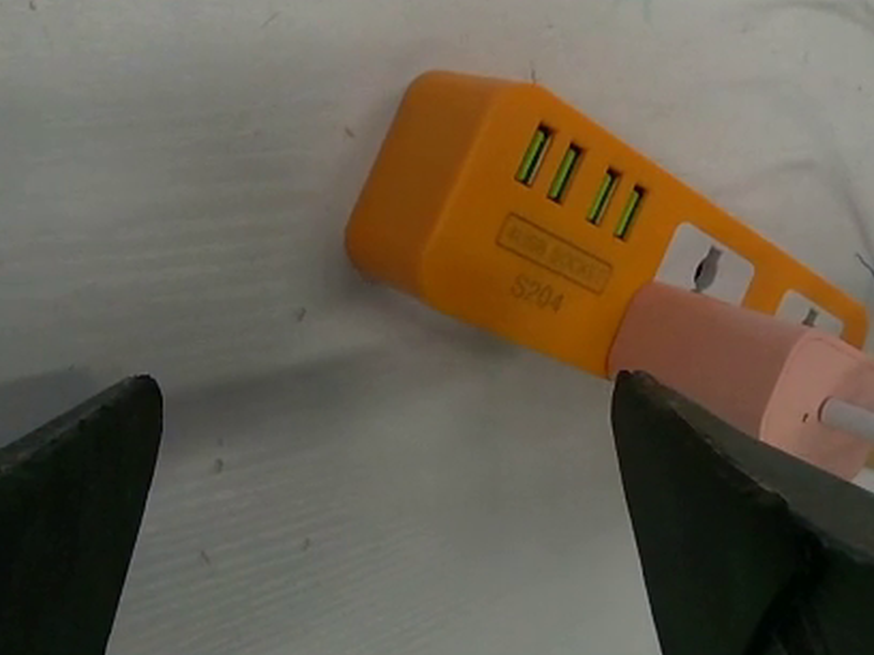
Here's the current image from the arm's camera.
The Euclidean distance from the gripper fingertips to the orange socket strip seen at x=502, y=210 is 0.042m.
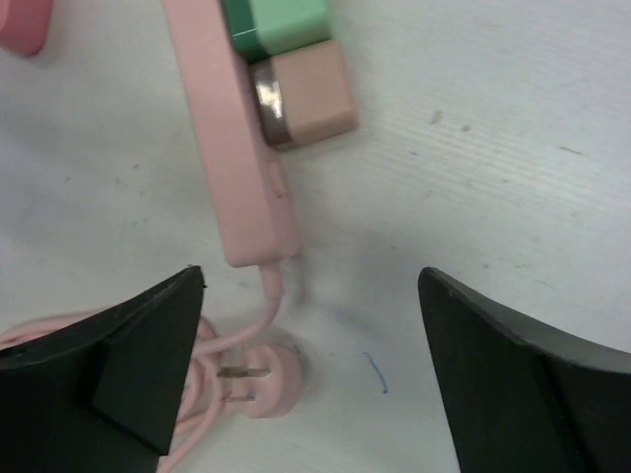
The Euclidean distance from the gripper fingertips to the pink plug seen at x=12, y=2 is 0.229m.
